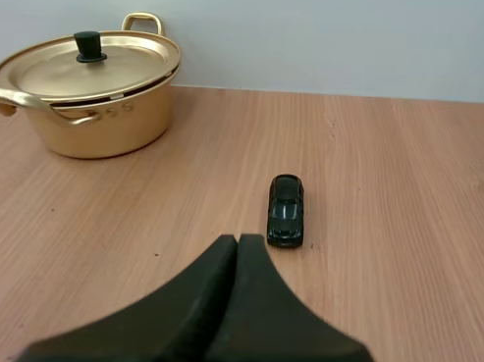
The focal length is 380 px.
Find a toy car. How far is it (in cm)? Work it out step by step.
Pixel: (286, 209)
Edges: (268, 211), (303, 211)
Apparent span = 303 − 268 = 35 px
Real span ≈ 2.6 cm
Distance from the camera = focal length × real span ÷ apparent span = 380 × 2.6 ÷ 35 = 28.2 cm
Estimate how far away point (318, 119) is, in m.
0.43
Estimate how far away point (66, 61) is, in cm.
36.1
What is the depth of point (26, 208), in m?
0.30
